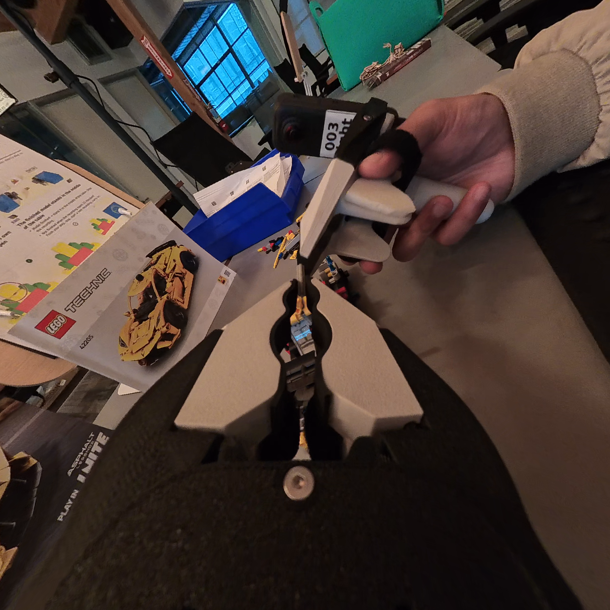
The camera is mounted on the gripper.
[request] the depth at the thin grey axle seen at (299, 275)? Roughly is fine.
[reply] 14 centimetres.
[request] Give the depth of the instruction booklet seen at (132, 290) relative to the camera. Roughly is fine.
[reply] 37 centimetres.
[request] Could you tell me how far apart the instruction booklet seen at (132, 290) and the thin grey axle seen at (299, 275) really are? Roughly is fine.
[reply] 34 centimetres.
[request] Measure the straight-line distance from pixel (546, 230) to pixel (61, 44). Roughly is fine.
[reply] 619 centimetres.
